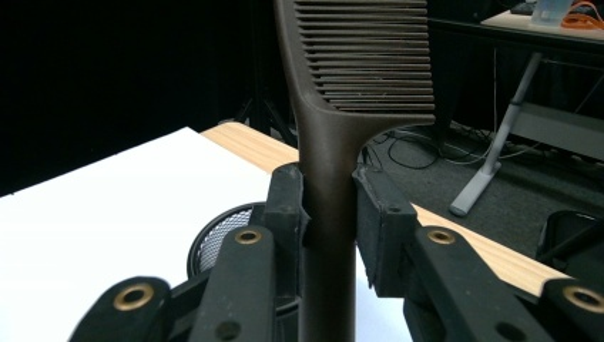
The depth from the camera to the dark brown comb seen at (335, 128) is 3.9 inches.
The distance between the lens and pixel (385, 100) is 4.3 inches.
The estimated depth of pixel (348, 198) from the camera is 3.9 inches.
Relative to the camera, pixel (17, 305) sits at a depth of 10.4 inches.
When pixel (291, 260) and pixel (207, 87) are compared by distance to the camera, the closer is pixel (291, 260).
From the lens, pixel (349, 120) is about 3.9 inches away.
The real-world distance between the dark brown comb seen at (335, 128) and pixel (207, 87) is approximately 42.7 inches.
